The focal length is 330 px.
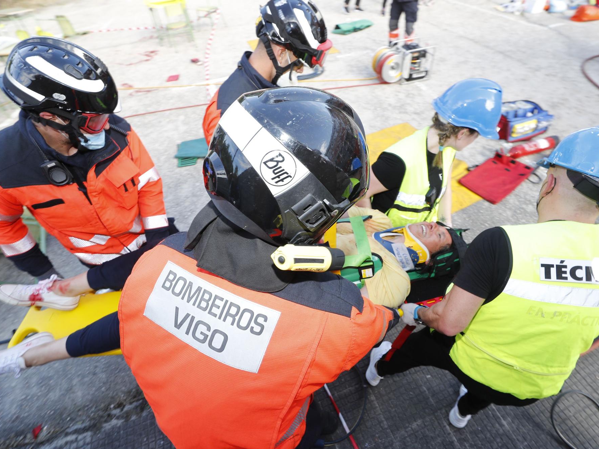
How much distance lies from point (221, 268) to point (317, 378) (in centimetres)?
51

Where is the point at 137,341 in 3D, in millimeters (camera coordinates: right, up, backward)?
(-598, -433, -1230)

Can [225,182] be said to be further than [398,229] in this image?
No

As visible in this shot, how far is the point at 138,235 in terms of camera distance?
8.58 feet

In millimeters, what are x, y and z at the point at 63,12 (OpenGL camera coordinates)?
(-9643, 8672, -13727)

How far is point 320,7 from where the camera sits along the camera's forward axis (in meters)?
11.6

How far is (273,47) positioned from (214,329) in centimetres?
245

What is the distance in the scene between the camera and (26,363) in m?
2.20

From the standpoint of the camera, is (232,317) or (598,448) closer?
(232,317)

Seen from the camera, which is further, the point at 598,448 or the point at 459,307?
the point at 598,448

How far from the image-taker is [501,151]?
503cm

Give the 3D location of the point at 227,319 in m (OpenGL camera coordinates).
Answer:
(-0.24, -0.32, -1.12)

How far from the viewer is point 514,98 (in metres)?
6.74

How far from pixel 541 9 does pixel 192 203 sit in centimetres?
1410

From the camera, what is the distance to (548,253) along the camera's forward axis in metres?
1.44

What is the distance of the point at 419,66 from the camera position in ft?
23.9

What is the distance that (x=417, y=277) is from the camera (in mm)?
2990

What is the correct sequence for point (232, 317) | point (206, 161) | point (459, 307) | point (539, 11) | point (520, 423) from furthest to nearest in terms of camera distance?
point (539, 11) > point (520, 423) > point (459, 307) > point (206, 161) > point (232, 317)

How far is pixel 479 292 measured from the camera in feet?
5.22

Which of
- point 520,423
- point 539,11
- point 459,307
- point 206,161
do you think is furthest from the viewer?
point 539,11

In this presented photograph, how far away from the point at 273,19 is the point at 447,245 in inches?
97.1

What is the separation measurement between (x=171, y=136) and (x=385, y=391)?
547 cm

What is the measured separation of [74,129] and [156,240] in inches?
37.4
